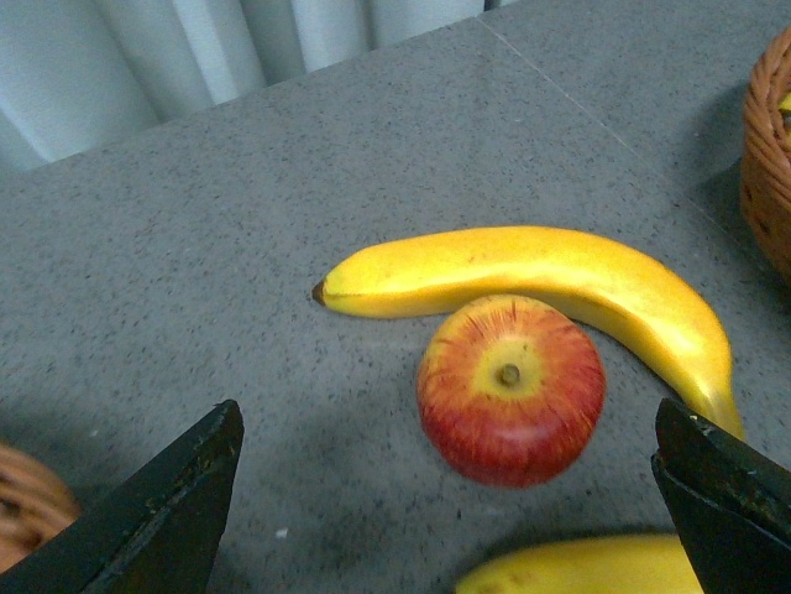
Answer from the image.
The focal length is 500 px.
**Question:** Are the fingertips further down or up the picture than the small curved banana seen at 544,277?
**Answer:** down

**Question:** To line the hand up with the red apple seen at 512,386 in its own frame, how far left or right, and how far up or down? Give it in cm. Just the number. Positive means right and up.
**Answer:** +3.0, -3.6

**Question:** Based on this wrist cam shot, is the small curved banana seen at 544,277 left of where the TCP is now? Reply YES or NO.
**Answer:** NO

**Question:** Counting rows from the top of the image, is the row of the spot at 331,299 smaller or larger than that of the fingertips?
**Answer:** smaller

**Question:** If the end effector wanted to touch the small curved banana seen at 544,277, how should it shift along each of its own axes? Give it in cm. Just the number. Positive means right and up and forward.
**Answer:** +5.7, -2.9, +11.7

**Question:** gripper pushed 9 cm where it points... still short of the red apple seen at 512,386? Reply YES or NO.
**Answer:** NO

